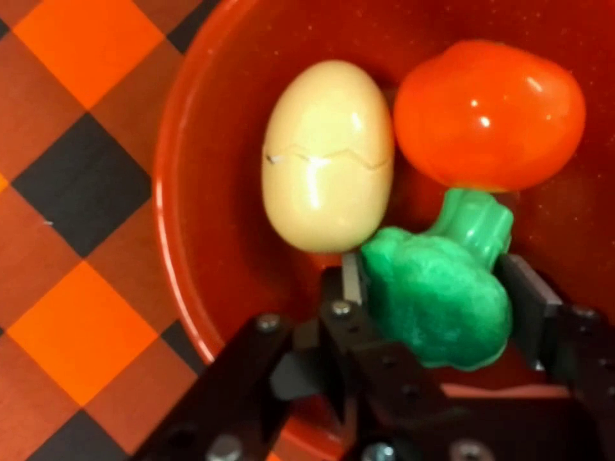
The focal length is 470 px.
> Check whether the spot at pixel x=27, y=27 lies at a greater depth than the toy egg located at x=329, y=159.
yes
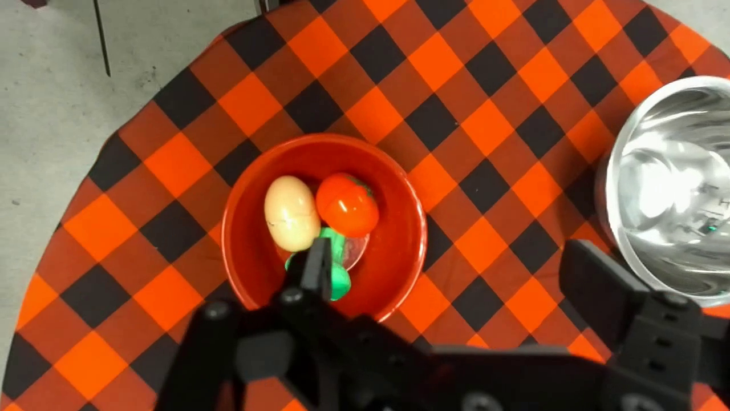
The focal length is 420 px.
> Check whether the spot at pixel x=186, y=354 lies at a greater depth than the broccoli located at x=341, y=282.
no
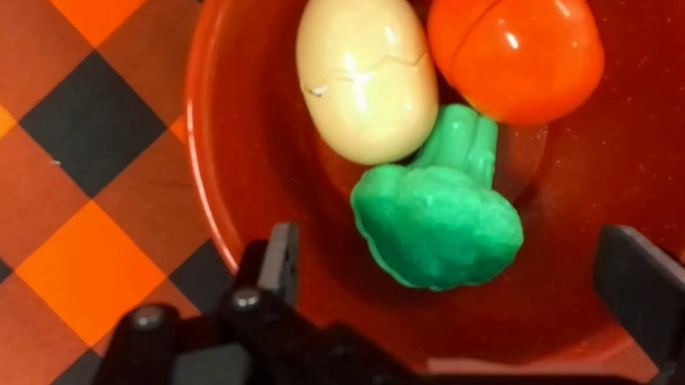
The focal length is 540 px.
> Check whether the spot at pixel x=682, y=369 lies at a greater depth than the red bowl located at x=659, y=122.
no
